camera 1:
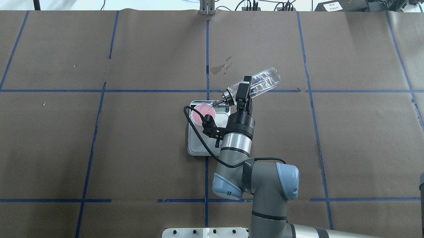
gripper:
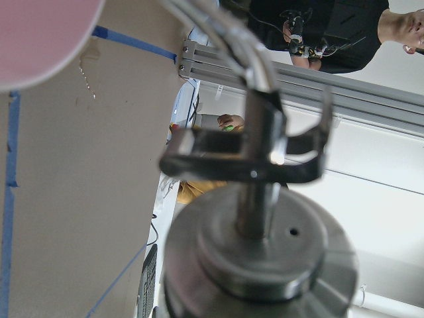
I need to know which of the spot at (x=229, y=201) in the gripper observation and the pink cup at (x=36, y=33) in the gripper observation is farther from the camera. spot at (x=229, y=201) in the gripper observation
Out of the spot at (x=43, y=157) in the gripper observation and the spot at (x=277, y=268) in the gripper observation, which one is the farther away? spot at (x=43, y=157) in the gripper observation
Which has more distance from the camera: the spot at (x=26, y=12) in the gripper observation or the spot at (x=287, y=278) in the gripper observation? spot at (x=287, y=278) in the gripper observation
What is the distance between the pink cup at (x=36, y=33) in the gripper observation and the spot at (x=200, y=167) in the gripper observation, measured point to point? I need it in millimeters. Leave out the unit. 69
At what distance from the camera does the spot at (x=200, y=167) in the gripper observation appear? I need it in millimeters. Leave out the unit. 121
